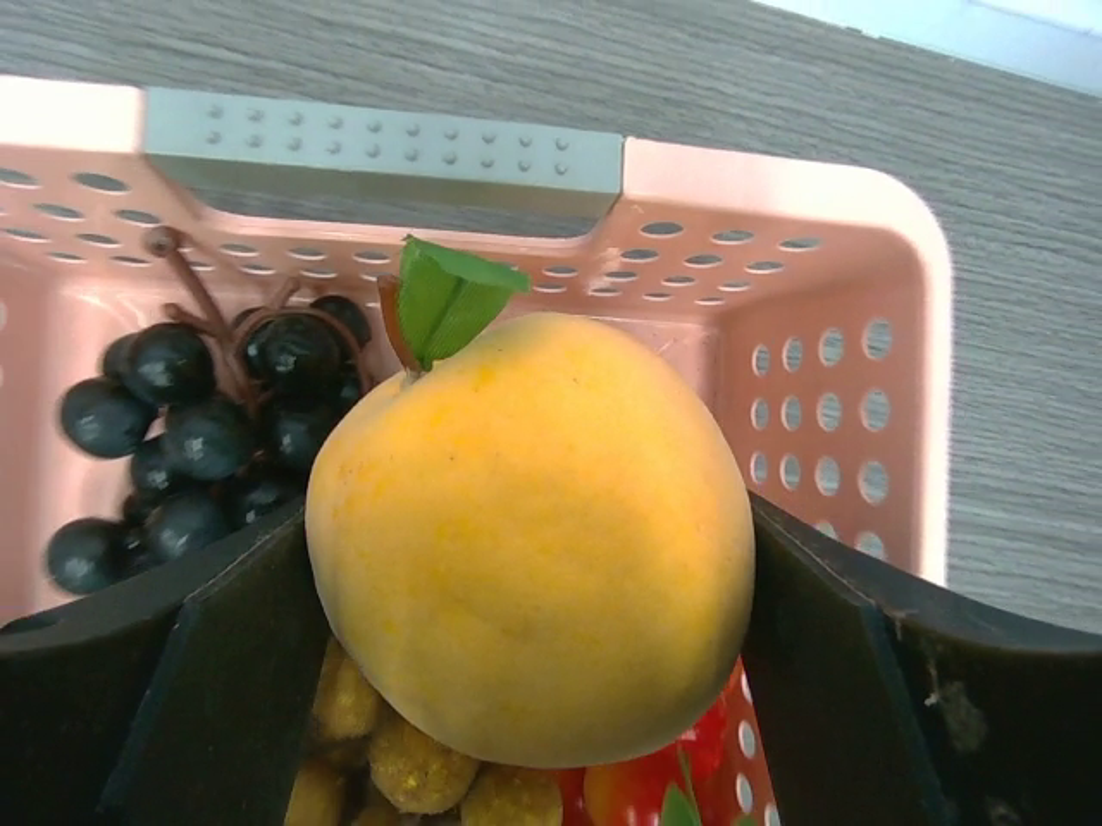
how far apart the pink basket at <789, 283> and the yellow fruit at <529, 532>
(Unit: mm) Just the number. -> 100
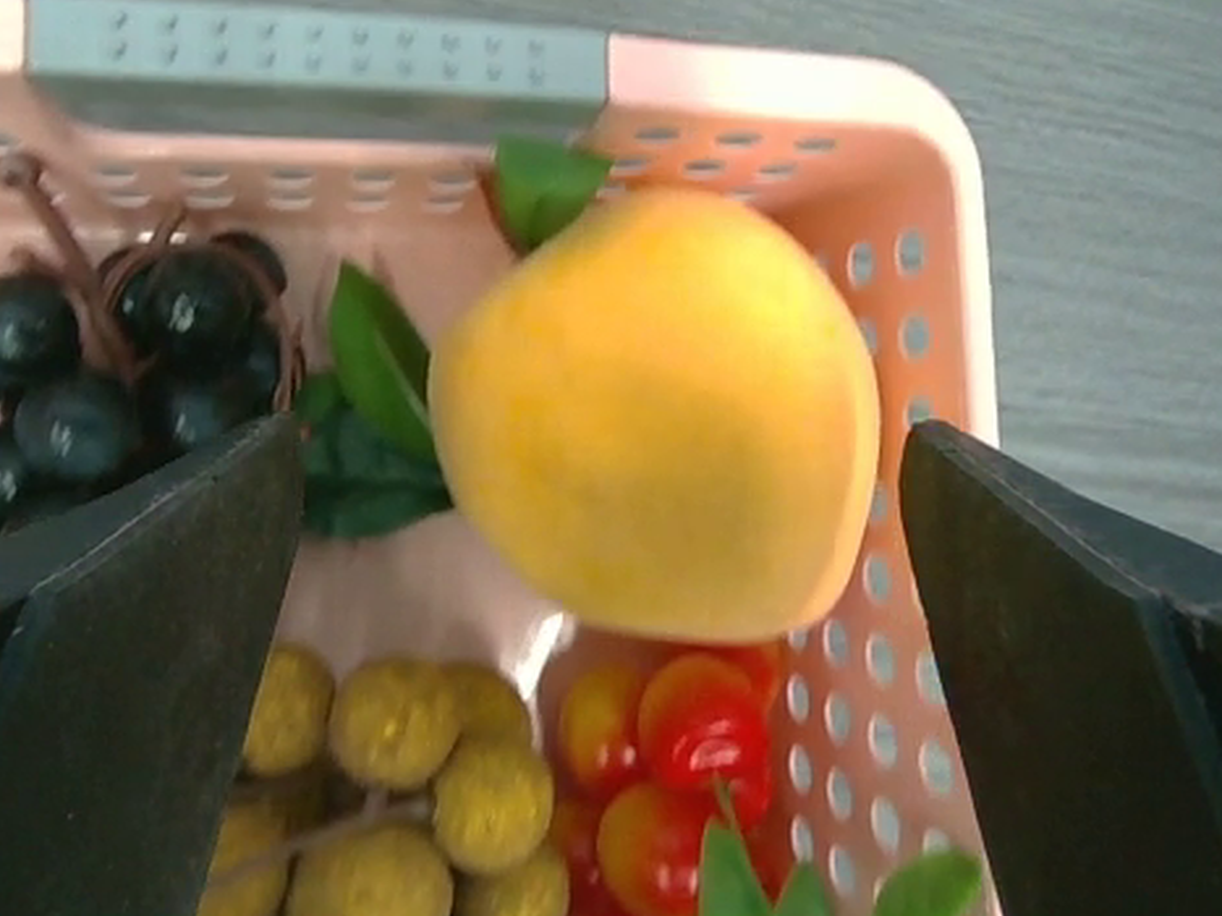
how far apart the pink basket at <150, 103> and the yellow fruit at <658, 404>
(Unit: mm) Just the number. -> 85
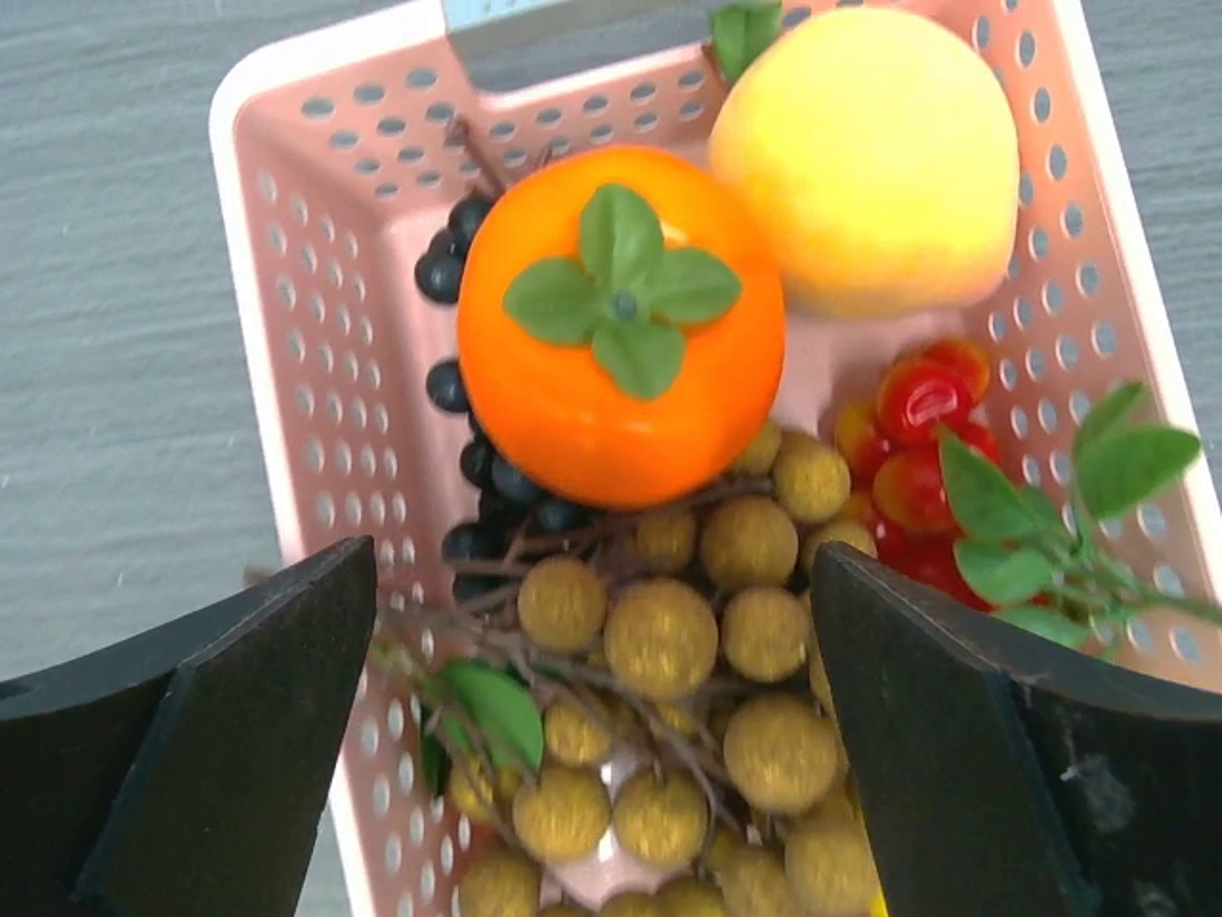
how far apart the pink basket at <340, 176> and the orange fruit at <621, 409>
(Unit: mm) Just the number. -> 135
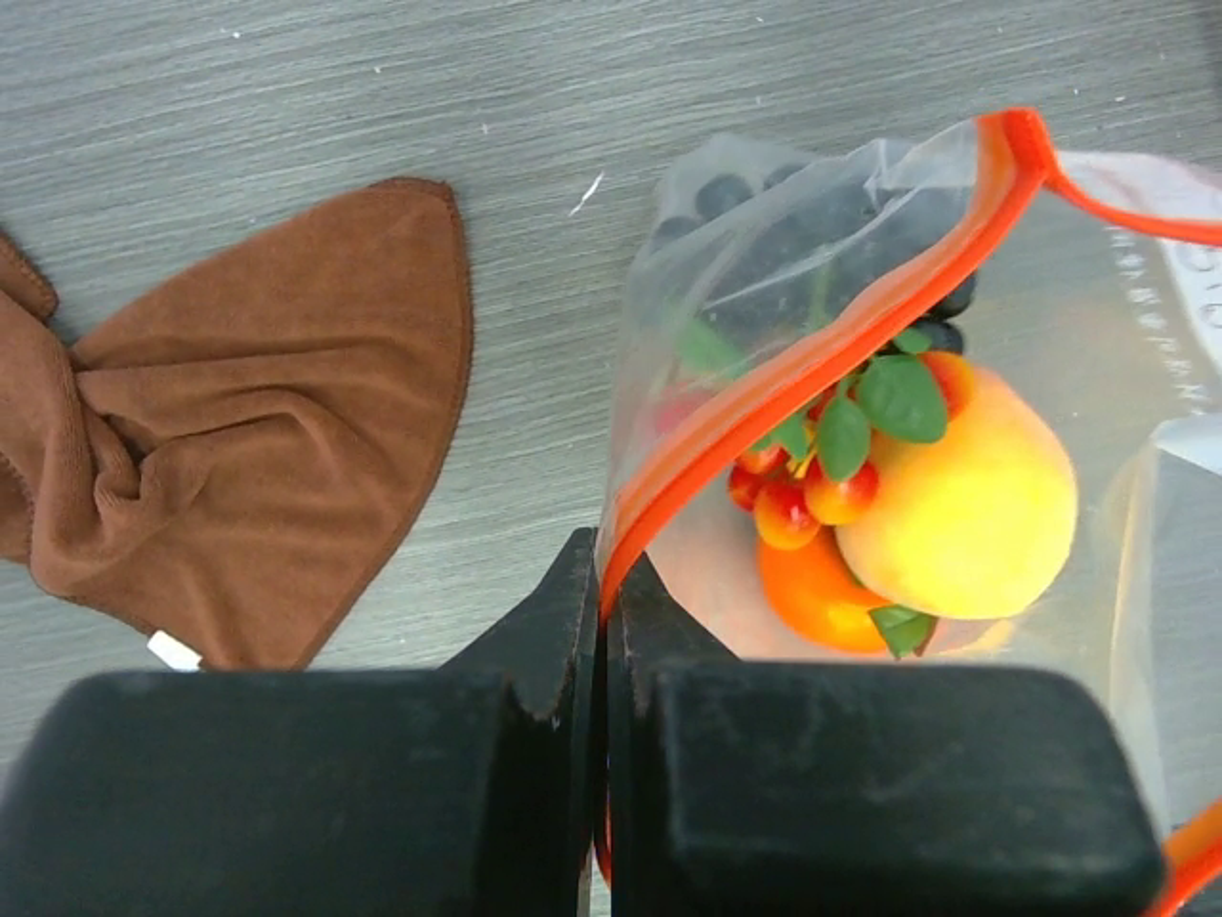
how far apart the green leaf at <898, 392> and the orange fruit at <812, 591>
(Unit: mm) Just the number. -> 99
